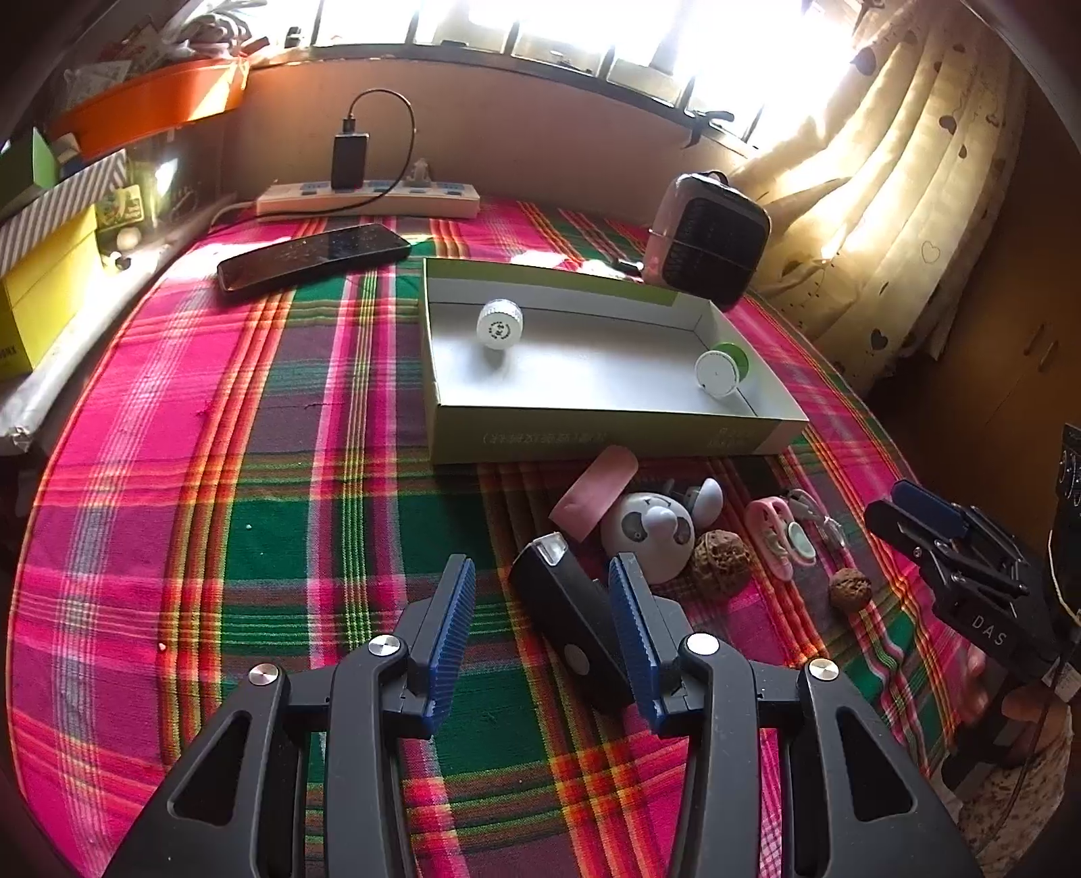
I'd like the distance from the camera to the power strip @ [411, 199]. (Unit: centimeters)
37 cm.

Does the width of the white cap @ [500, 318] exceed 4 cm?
No.

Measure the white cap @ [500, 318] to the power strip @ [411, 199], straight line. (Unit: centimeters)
27 cm.

